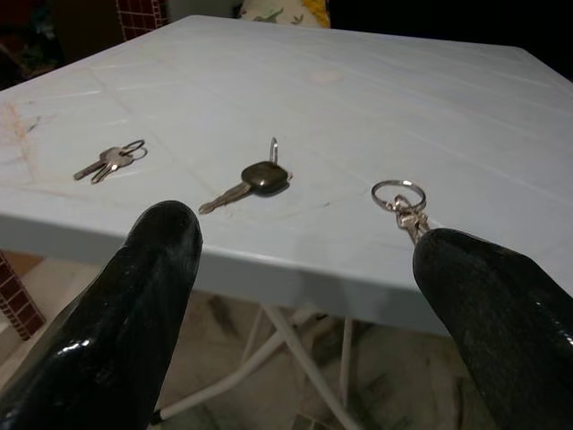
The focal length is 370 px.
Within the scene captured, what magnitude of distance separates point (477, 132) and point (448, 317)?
0.368 m

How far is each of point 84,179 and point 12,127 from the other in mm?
154

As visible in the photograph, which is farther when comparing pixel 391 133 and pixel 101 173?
pixel 391 133

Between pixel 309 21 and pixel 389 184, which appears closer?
pixel 389 184

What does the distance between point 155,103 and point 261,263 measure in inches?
11.88

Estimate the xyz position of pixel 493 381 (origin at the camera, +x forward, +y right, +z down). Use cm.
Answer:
(7.3, 4.2, 3.3)

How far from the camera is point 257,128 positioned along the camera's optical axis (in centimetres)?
38.4

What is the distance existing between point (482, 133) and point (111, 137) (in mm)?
390

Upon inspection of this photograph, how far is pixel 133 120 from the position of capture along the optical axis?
393mm

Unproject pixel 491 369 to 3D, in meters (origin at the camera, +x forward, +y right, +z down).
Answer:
(0.074, 0.041, 0.031)

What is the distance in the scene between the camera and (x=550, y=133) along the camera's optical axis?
1.315 feet

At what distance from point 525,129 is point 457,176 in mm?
164

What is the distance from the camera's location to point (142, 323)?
0.064 meters

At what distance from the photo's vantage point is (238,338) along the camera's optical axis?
98.7 cm

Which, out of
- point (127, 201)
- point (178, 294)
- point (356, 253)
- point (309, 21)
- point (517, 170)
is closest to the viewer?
point (178, 294)

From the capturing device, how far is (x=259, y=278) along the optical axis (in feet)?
0.779

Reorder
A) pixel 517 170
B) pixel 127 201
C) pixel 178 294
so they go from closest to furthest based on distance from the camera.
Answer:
pixel 178 294 < pixel 127 201 < pixel 517 170

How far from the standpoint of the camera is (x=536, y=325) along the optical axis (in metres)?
0.062

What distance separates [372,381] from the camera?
90.7 centimetres

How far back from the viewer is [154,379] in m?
0.072

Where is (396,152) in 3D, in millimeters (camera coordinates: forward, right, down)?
(347, 103, -63)

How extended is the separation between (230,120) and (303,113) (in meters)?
0.085

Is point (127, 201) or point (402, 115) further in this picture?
point (402, 115)
